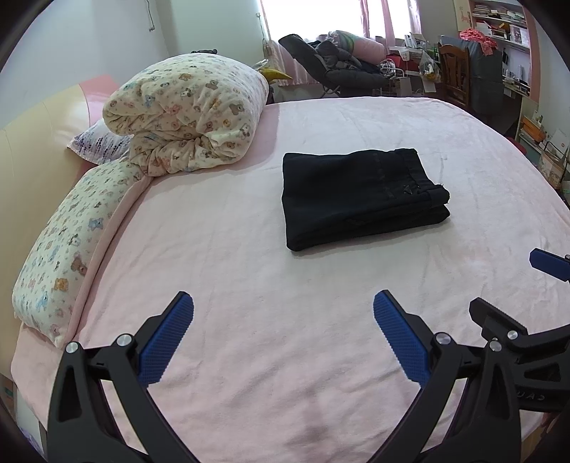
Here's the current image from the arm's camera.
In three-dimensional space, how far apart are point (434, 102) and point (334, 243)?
~45.3 in

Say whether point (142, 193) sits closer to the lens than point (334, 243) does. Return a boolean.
false

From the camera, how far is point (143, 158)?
~21.8 in

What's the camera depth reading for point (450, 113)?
~28.0 in

